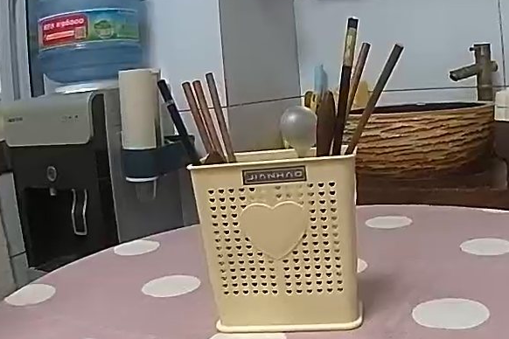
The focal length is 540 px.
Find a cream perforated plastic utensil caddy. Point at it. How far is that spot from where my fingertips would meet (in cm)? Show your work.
Where the fingertips would meet: at (336, 338), depth: about 12.9 cm
Cream perforated plastic utensil caddy: at (275, 211), depth: about 44.4 cm
Ahead = object depth - fingertip depth = 44.4 - 12.9 = 31.5 cm
Right of the fingertips: about -4.8 cm
Down from the fingertips: about -1.9 cm
Distance = sqrt(ahead^2 + right^2 + down^2) = sqrt(31.5^2 + (-4.8)^2 + (-1.9)^2) = 31.9 cm
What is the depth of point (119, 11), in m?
1.101
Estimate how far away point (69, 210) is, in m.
1.114
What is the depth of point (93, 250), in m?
1.108
